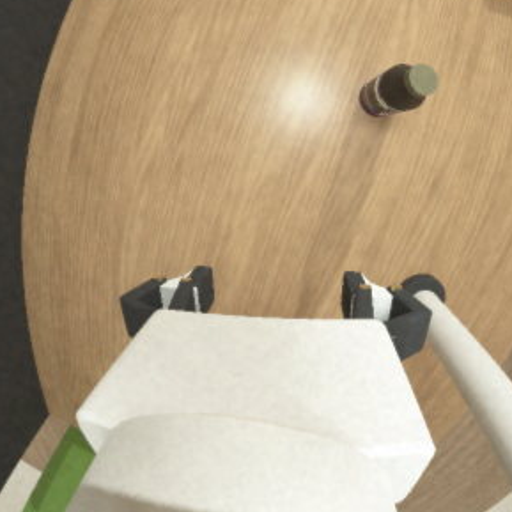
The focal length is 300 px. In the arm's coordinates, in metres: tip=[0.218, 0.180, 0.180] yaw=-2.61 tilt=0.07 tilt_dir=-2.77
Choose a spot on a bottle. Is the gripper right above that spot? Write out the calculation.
Bottle: at (399, 89)
Going straight down, the gripper lands at: (278, 198)
Gap right in the image ≈ 0.112 m
Gap up in the image ≈ 0.130 m
Image right, in the arm's axes = (cos(yaw), sin(yaw)) = (cos(-2.61), sin(-2.61)) = (-0.862, -0.507)
Image up, in the arm's axes = (-sin(yaw), cos(yaw)) = (0.507, -0.862)
Move = gap right × image right + gap up × image up = 0.112 × (-0.862, -0.507) + 0.130 × (0.507, -0.862) = (-0.031, -0.169) m
Target = tip + move = (0.218, 0.180) + (-0.031, -0.169) = (0.187, 0.011) m
Length of the move = √((-0.031)² + (-0.169)²) = 0.172 m
Lined up (within 0.02 m)? 0.172 ≥ 0.02, so no
